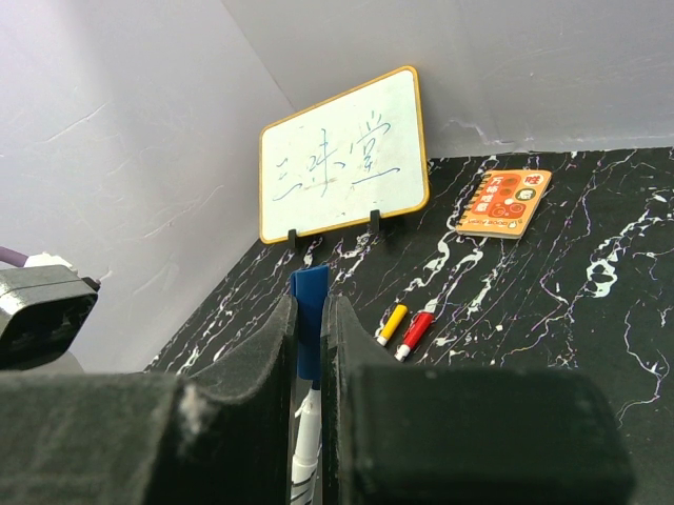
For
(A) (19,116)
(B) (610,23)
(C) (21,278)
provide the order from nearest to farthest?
(C) (21,278), (B) (610,23), (A) (19,116)

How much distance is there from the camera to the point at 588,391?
3.3 centimetres

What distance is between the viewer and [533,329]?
0.36 meters

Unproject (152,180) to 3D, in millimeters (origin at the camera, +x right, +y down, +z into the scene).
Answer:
(-302, -124, 670)

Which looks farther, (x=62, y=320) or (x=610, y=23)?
(x=610, y=23)

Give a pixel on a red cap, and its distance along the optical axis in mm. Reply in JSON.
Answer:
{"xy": [417, 331], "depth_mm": 416}

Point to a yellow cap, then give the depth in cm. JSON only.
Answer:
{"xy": [392, 321], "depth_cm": 44.3}

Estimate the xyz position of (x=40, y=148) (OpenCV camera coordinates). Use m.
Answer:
(-0.416, -0.151, 0.574)

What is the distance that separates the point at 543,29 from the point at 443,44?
0.408ft

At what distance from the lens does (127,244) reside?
0.66 m

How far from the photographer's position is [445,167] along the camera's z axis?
1.997 ft

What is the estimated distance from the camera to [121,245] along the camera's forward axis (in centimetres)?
65.5

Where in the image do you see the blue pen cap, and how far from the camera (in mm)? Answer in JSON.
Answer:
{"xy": [310, 317], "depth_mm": 144}

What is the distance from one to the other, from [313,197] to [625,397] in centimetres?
46.3

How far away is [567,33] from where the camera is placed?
1.399ft

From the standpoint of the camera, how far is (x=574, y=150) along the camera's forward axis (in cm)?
49.3

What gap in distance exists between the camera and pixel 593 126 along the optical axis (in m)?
0.47

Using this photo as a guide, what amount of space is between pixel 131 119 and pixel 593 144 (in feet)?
2.12

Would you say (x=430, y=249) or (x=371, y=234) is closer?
(x=430, y=249)
